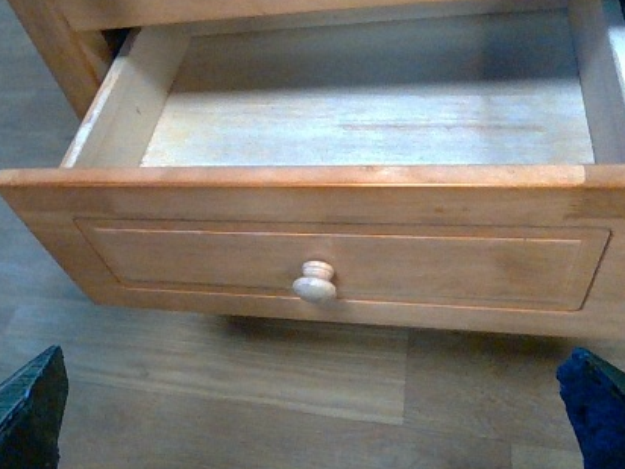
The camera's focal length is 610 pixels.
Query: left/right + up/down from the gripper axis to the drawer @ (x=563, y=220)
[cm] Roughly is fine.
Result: Right: 14 centimeters, down: 7 centimeters.
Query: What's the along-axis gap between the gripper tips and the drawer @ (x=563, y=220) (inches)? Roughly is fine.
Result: Roughly 7 inches.
